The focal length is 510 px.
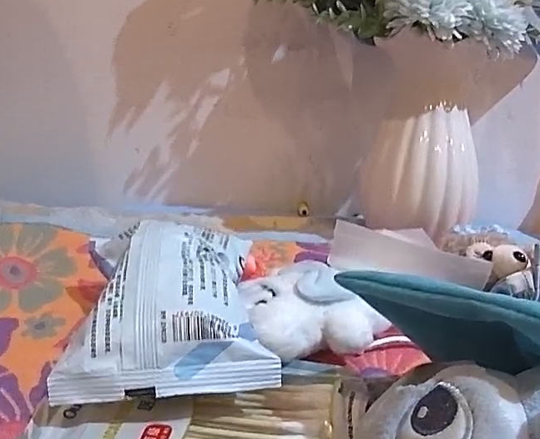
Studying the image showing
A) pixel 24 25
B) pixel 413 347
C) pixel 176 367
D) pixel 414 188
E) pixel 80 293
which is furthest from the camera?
pixel 24 25

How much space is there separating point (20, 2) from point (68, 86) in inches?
3.74

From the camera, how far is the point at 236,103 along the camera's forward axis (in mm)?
450

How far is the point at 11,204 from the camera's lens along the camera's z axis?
15.85 inches

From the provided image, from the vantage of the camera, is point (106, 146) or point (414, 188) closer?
point (414, 188)

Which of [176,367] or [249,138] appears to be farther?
[249,138]

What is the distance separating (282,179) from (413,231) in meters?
0.178

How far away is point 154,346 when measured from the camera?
0.183 meters

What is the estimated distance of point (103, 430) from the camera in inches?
7.13

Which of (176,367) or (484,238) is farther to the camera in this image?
(484,238)

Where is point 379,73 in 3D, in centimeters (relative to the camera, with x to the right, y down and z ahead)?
(9.7, -13.6, 44.8)

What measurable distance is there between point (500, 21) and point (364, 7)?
3.67 inches

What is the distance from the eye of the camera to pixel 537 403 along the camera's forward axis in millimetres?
132

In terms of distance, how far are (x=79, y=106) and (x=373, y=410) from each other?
38.0cm

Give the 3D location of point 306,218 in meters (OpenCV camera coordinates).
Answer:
(0.032, -0.002, 0.459)

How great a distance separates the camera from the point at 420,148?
349 millimetres

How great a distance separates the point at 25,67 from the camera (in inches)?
16.41

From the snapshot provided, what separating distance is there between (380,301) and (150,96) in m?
0.335

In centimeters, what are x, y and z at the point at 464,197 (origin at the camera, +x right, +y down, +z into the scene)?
(14.0, -2.2, 35.7)

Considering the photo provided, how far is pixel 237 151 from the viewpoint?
0.465m

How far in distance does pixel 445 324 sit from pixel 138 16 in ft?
1.217

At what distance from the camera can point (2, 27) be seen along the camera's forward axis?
401mm

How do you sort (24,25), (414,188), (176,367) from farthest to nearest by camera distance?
(24,25)
(414,188)
(176,367)
